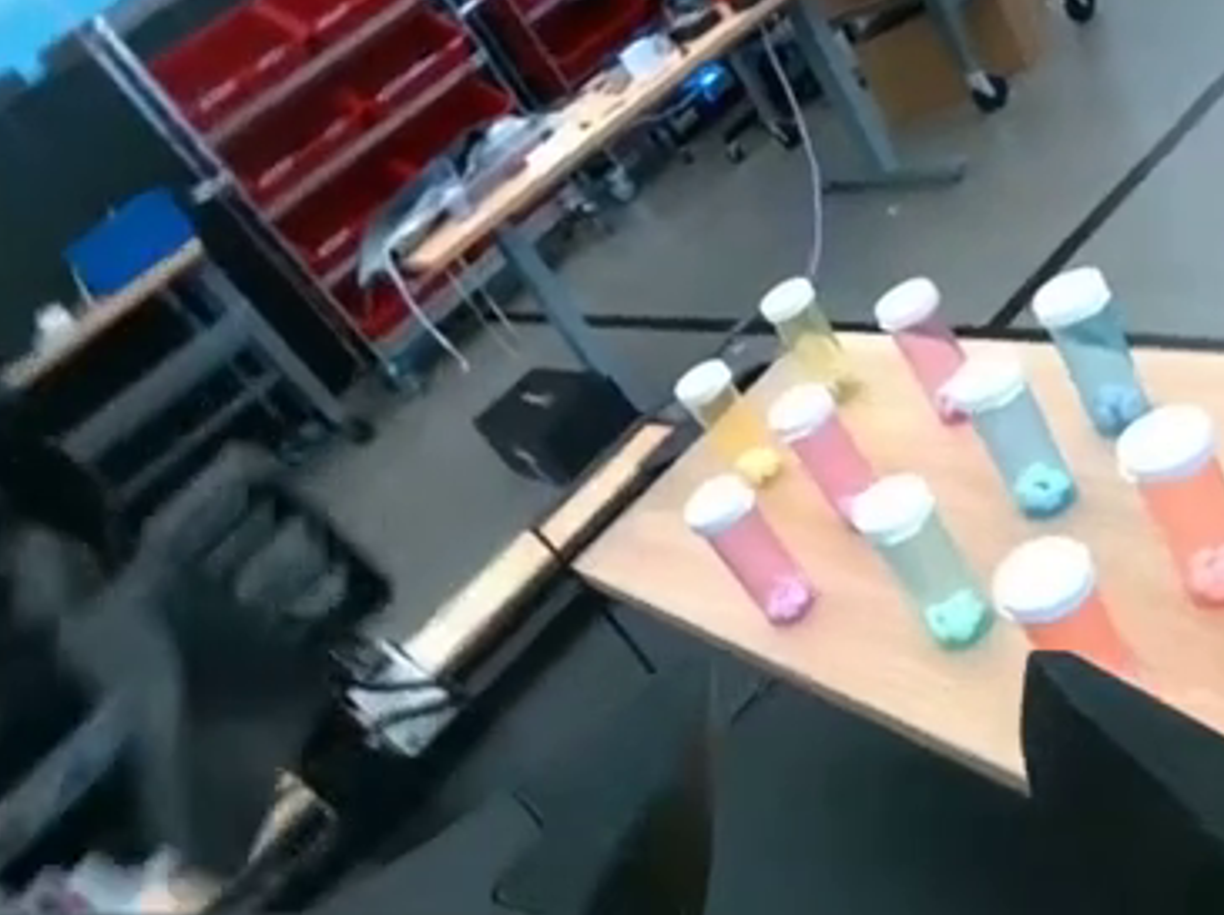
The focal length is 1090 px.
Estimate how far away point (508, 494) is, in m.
3.147
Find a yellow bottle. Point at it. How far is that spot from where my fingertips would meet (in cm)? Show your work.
Where the fingertips would meet: pixel (867, 693), depth ≈ 10.9 cm
Yellow bottle: pixel (793, 313), depth ≈ 52.3 cm
Ahead = object depth - fingertip depth = 52.3 - 10.9 = 41.4 cm
Right of the fingertips ≈ 0.4 cm
Down from the fingertips ≈ -11.3 cm
Straight-line distance = √(ahead² + right² + down²) = √(41.4² + 0.4² + (-11.3)²) = 42.9 cm
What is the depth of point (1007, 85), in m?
3.665
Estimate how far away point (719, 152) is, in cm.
487.8
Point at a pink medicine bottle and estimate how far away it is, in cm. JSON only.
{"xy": [726, 517], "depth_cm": 41.0}
